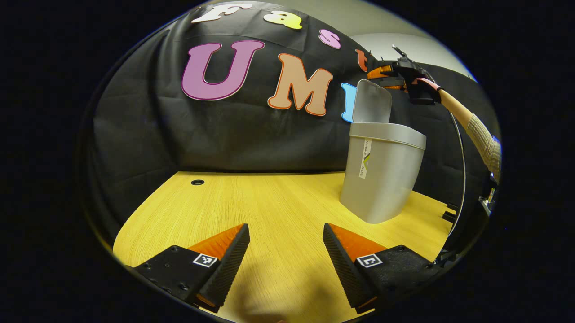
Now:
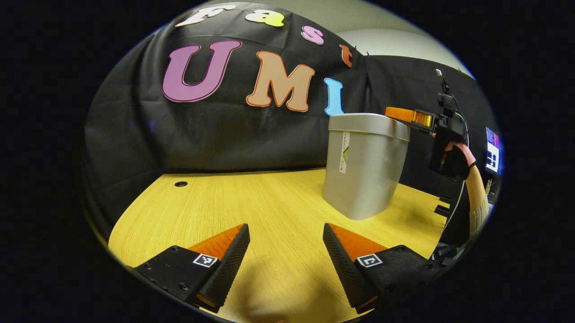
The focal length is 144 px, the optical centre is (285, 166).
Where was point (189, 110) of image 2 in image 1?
[210, 108]
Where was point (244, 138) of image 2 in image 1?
[264, 139]
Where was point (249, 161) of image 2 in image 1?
[268, 162]
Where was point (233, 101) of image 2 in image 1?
[254, 102]
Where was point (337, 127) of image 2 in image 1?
[358, 134]
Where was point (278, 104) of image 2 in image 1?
[298, 107]
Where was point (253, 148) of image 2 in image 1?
[272, 149]
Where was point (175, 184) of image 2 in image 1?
[191, 182]
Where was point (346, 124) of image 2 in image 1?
[368, 132]
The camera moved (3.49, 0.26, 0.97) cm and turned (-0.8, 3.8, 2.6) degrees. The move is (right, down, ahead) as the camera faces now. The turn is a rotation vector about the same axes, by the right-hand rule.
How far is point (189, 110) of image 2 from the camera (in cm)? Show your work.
Same point in image 1: (210, 108)
Lens distortion: too large to triangulate
Depth ≈ 39.6 cm
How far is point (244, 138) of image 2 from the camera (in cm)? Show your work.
Same point in image 1: (264, 139)
Lens distortion: small
Without the rotation = (264, 139) rotated by (0.8, -3.8, -2.6) degrees = (253, 138)
Disparity in x = 253 − 244 = 9 px, too small to triangulate
Depth ≈ 54.4 cm
